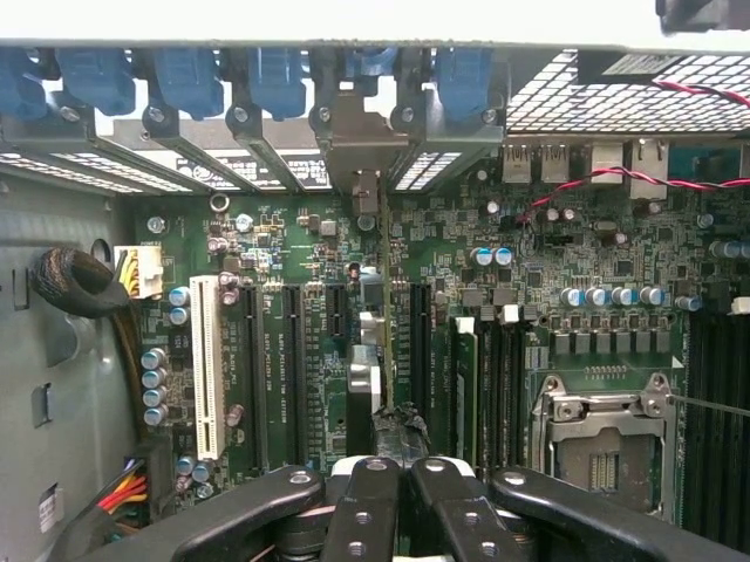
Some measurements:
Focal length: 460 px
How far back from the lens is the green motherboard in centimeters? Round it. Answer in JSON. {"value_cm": 23}
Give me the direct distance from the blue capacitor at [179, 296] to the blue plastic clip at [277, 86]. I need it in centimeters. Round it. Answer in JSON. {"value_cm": 14}
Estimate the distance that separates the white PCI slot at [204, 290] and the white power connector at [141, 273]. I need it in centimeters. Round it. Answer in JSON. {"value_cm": 3}
